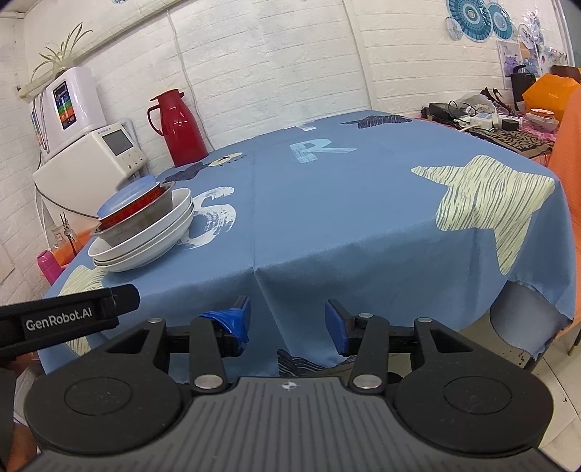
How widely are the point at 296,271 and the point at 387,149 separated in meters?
0.330

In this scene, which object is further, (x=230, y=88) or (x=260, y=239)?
(x=230, y=88)

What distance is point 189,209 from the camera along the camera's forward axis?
1.143 ft

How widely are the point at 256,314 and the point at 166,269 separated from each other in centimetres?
12.4

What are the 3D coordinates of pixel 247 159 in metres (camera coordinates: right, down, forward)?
(-0.108, -0.193, 0.660)

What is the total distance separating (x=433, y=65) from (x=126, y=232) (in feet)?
4.214

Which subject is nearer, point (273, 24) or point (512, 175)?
point (512, 175)

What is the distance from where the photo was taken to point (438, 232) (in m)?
0.244

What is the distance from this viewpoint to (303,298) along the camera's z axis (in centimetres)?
26.1

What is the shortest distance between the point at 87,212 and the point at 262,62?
888 mm

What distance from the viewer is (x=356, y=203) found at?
31.2cm

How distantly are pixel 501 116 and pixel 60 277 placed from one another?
1410 mm

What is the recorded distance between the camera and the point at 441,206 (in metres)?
0.256

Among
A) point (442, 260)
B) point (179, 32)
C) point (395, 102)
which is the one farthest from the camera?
point (395, 102)

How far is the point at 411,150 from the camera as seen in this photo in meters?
0.428

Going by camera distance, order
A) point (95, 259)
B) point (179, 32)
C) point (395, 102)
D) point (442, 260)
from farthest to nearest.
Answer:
point (395, 102), point (179, 32), point (95, 259), point (442, 260)

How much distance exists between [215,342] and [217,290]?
0.617 feet

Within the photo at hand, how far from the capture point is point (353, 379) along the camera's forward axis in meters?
0.057

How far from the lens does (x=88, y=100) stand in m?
0.705

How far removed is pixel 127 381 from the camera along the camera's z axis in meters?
0.049

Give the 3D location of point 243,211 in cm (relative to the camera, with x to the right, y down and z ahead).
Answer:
(-6.7, -3.6, 38.2)

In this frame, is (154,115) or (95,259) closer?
(95,259)

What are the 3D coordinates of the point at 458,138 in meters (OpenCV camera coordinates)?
(0.332, -0.194, 0.437)
